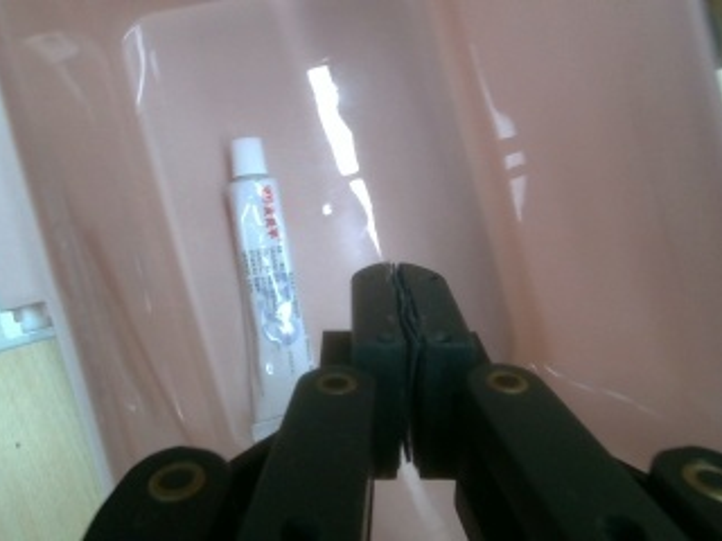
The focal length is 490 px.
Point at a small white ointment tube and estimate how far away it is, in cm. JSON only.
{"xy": [267, 294], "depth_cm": 21.4}
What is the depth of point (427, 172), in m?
0.239
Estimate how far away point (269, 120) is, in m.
0.228
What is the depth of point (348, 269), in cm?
23.4
